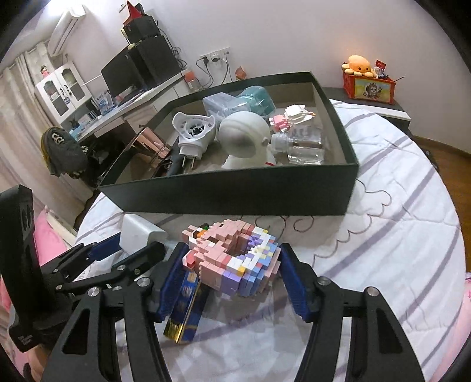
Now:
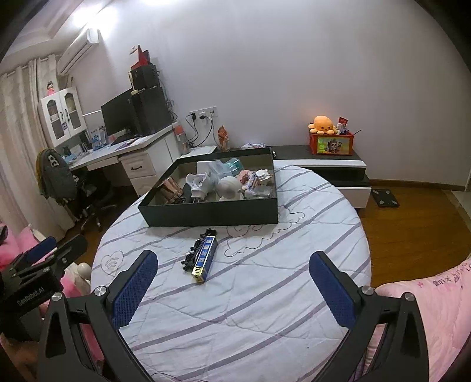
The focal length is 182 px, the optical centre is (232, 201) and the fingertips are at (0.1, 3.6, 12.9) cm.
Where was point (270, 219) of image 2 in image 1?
[332, 206]
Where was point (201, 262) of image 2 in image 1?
[181, 312]
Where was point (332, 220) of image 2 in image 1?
[431, 216]
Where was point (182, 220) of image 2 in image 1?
[160, 204]
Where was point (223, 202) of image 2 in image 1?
[235, 171]
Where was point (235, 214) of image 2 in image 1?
[257, 192]
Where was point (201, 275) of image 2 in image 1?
[181, 336]
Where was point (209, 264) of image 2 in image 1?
[201, 310]
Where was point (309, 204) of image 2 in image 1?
[394, 174]
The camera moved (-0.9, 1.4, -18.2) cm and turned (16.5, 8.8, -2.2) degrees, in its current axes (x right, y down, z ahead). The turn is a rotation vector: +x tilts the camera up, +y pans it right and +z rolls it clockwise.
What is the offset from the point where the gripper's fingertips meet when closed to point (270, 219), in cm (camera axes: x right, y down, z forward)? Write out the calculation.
Match in image 1: (332, 206)
Lens distortion: significant, but it mostly cancels in the depth
With the camera's turn undone = (332, 206) rotated by (-16.5, -8.8, 2.2) degrees = (301, 262)
Parallax in y = 262 − 219 = 43 px
Pixels from centre = 262 − 201 = 61 px
Depth = (focal length × move down − pixels from centre × move ahead) ÷ parallax = (182 × 1.4 − 61 × (-18.2)) ÷ 43 = (254.8 − (-1110.2)) ÷ 43 = 1365 ÷ 43 = 31.7 cm
Right of the camera ≈ 6.8 cm
Down from the camera ≈ 3.2 cm
From the fingertips = (right, down, depth) − fingertips = (6.8, 3.2, 31.7) − (0.1, 3.6, 12.9) = (6.7, -0.4, 18.8) cm
Between the fingers? no
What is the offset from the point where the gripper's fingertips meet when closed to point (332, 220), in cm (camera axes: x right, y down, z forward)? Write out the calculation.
Match in image 1: (431, 216)
Lens distortion: too large to triangulate
Depth ≈ 28.8 cm
Right of the camera ≈ 17.9 cm
Down from the camera ≈ 3.4 cm
From the fingertips = (right, down, depth) − fingertips = (17.9, 3.4, 28.8) − (0.1, 3.6, 12.9) = (17.8, -0.2, 15.9) cm
Between the fingers? no
